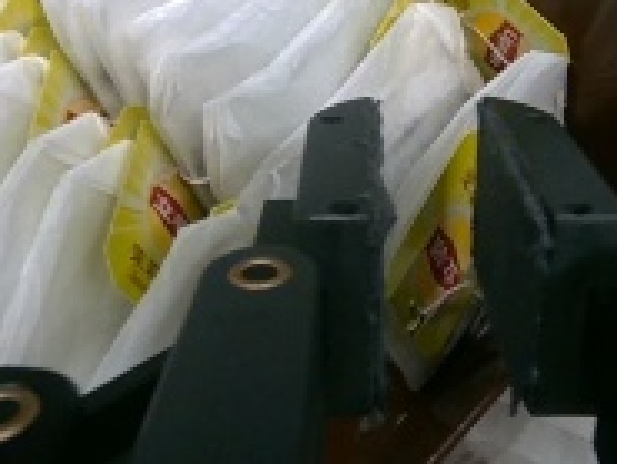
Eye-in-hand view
* **more distant: point (165,275) or point (545,45):** Point (545,45)
* **point (41,31) distance from viewpoint:** 0.121 meters
* **point (41,31) / point (165,275) distance:** 0.048 meters
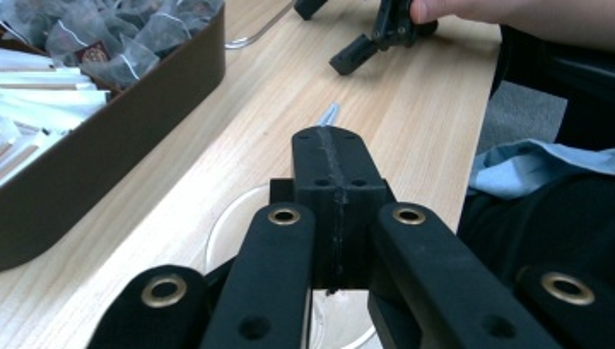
* **more distant: point (328,182) or point (176,226):** Point (176,226)
* **point (340,298) distance from viewpoint:** 0.226 meters
* **point (328,182) / point (176,226) distance:** 0.175 meters
